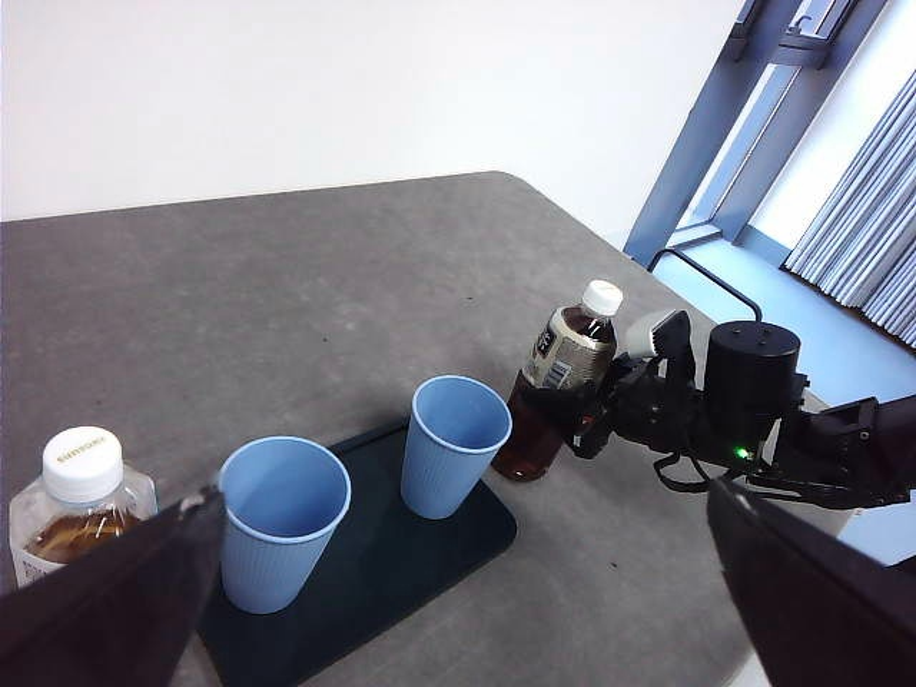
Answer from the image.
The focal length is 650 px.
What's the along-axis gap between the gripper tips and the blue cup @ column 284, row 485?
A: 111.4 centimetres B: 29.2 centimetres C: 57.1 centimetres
B
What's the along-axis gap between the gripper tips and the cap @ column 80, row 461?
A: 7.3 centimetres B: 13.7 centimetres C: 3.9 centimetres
B
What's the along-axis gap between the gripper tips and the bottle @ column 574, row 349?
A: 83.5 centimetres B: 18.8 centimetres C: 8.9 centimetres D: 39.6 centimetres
D
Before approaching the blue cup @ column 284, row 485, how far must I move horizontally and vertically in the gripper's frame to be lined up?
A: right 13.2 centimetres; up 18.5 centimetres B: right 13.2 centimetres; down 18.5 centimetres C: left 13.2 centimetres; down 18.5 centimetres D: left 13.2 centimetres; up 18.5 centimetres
C
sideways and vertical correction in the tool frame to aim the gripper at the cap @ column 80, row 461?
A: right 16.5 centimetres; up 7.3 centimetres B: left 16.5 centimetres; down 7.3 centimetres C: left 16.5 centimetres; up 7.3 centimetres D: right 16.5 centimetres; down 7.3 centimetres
B
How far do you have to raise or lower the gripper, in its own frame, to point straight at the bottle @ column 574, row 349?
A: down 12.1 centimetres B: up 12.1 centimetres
A
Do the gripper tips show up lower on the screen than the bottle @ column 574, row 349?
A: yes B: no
A
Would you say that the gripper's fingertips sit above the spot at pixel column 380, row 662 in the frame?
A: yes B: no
A
